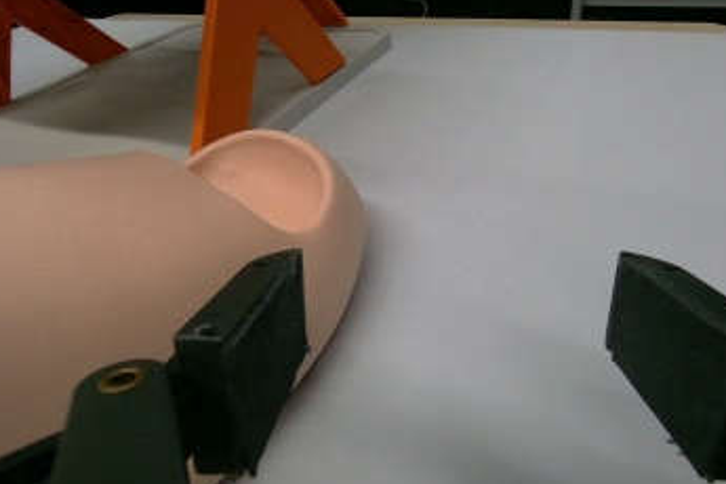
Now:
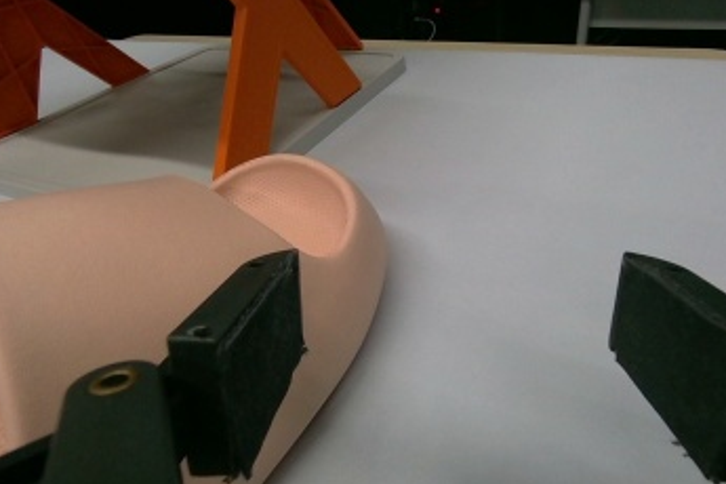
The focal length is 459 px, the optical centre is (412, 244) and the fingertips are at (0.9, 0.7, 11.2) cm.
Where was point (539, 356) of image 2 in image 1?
[528, 339]
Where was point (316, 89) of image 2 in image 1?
[298, 66]
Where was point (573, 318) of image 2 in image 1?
[561, 300]
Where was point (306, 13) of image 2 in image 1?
out of view
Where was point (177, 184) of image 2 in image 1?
[147, 160]
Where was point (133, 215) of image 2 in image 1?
[95, 190]
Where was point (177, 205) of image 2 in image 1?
[143, 179]
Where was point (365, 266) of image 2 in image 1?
[342, 243]
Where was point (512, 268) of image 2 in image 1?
[495, 247]
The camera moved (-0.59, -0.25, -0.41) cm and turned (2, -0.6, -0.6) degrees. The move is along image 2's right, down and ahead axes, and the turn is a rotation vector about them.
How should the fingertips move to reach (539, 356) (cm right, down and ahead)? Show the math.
In image 1: (528, 339)
Lens distortion: small
Without the rotation = (528, 339) rotated by (-2, 0.6, 0.6) degrees = (533, 357)
Shift in x = 533 - 539 = -6 px, too small to triangulate
Depth ~ 15.6 cm
Right of the camera = (x - centre x) * depth / focal length = (539 - 412) * 15.6 / 459 = 4.3 cm
Down from the camera = (y - centre y) * depth / focal length = (356 - 244) * 15.6 / 459 = 3.8 cm
Offset = (right, down, depth) - fingertips = (4.3, 3.8, 15.6) - (0.9, 0.7, 11.2) = (3.4, 3.1, 4.4) cm
Between the fingers? no
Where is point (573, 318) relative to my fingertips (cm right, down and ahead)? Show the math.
In image 1: (561, 300)
Lens distortion: small
Without the rotation = (561, 300) rotated by (-2, 0.6, 0.6) degrees = (566, 318)
Shift in x = 566 - 573 = -7 px, too small to triangulate
Depth ~ 16.7 cm
Right of the camera = (x - centre x) * depth / focal length = (573 - 412) * 16.7 / 459 = 5.9 cm
Down from the camera = (y - centre y) * depth / focal length = (318 - 244) * 16.7 / 459 = 2.7 cm
Offset = (right, down, depth) - fingertips = (5.9, 2.7, 16.7) - (0.9, 0.7, 11.2) = (5.0, 2.0, 5.5) cm
Between the fingers? no
